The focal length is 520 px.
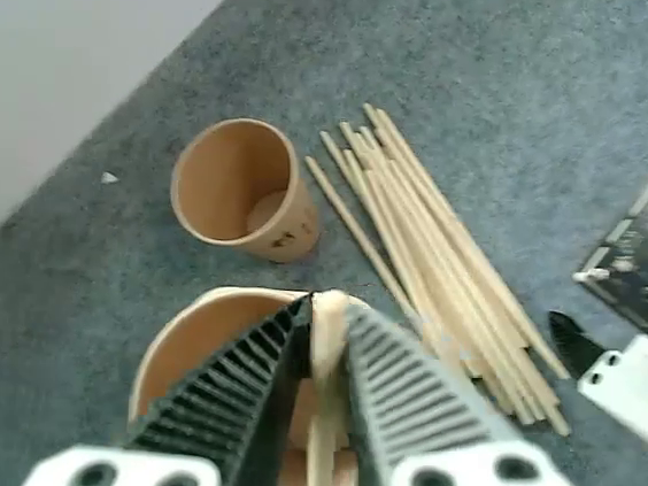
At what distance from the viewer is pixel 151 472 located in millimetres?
75

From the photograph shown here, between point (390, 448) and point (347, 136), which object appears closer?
point (390, 448)

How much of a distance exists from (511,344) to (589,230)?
8.4 centimetres

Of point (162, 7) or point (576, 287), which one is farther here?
point (162, 7)

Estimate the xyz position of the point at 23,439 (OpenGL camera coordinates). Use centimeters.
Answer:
(-21.3, -13.9, -37.5)

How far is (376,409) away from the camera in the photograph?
0.305ft

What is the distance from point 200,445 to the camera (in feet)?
0.279

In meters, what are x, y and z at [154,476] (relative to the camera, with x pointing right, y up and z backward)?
(-0.024, -0.033, -0.074)

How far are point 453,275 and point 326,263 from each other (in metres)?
0.083

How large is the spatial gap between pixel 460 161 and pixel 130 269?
0.250 m

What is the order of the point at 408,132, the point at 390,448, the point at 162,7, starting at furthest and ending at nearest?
the point at 162,7 → the point at 408,132 → the point at 390,448

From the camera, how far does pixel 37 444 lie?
1.218 ft

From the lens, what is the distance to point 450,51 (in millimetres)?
368

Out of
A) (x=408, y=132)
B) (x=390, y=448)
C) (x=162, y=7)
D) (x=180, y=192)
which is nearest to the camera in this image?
(x=390, y=448)

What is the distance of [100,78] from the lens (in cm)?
42.0

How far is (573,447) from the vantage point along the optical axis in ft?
0.930

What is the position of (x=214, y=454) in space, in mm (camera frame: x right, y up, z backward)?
(-17, -33, -83)

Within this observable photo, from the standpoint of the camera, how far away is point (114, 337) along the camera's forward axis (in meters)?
0.377

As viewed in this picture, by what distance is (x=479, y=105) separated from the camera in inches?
13.83

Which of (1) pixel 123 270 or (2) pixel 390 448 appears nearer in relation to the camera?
(2) pixel 390 448

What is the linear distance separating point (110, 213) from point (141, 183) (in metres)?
0.033

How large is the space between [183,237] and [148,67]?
0.163 meters

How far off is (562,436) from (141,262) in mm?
298
